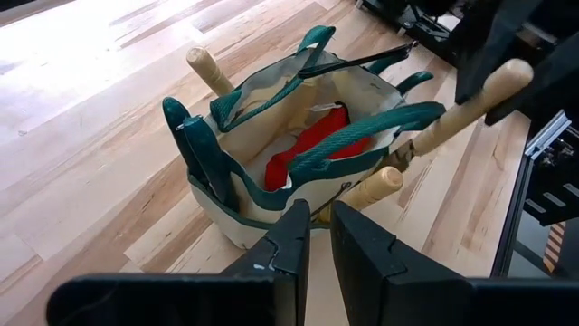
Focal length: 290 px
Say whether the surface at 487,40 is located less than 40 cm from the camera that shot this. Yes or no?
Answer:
Yes
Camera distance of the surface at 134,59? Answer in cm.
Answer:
40.5
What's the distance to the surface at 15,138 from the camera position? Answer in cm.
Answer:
31.6
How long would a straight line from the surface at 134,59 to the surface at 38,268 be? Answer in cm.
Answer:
27.9
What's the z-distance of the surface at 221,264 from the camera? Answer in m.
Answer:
0.309
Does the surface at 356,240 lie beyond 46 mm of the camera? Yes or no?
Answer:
Yes
